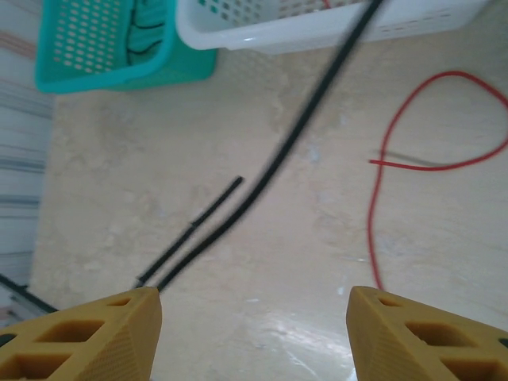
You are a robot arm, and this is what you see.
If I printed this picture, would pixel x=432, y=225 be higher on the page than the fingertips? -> Yes.
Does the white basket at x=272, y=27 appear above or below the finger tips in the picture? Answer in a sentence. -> In the picture, the white basket at x=272, y=27 is above the finger tips.
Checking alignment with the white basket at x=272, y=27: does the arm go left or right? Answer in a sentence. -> Aligning the TCP with the white basket requires a shift to the right.
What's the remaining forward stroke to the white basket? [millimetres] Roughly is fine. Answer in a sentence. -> Depth-wise, along the approach, the white basket lies in front of the fingers by 186 millimetres.
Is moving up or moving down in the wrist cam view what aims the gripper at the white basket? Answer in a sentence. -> In the wrist camera frame, the gripper points at the white basket by going up.
